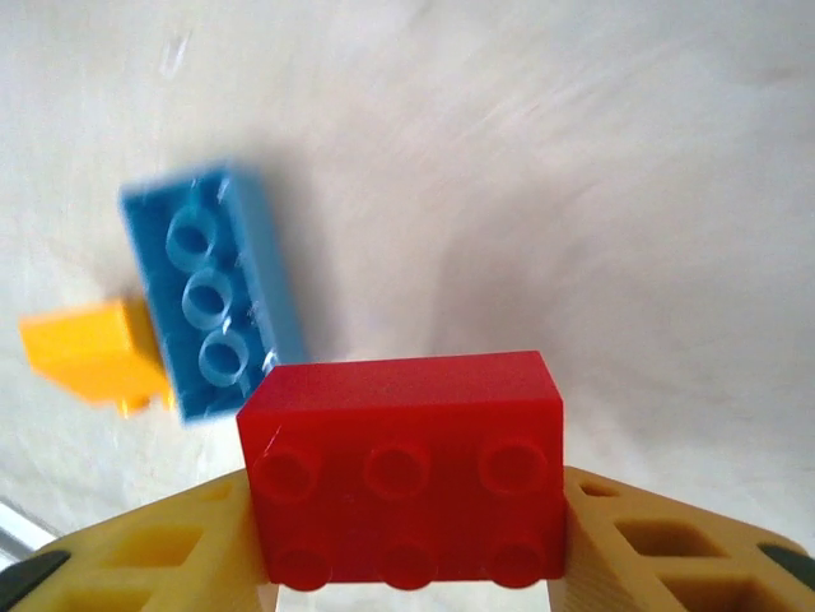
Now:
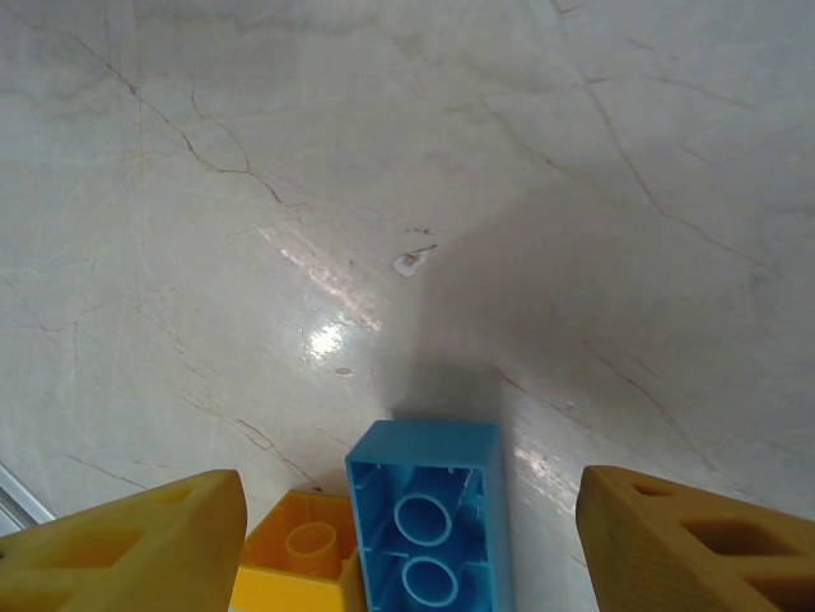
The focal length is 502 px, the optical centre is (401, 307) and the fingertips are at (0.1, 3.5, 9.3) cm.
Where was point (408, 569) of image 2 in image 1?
[186, 294]
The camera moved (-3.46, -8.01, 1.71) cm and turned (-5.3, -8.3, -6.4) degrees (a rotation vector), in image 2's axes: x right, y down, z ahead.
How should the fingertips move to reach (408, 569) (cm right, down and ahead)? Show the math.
In image 1: (186, 294)
Lens distortion: small
Without the rotation = (186, 294) rotated by (5.3, 8.3, 6.4) degrees = (271, 230)
Parallax in y = 230 - 569 = -339 px
Pixels from centre = 230 - 307 = -77 px
Depth = (focal length · move down - pixels from centre · move ahead) / parallax = (502 · (-8.01) - (-77) · 1.71) / (-339) = (-4021.02 - (-131.67)) / (-339) = -3889.35 / (-339) = 11.5 cm
Right of the camera = (x - centre x) · depth / focal length = (408 - 401) · 11.5 / 502 = 0.2 cm
Down from the camera = (y - centre y) · depth / focal length = (569 - 307) · 11.5 / 502 = 6.0 cm
Offset = (right, down, depth) - fingertips = (0.2, 6.0, 11.5) - (0.1, 3.5, 9.3) = (0.1, 2.5, 2.2) cm
Is that point where the fingertips would close? no
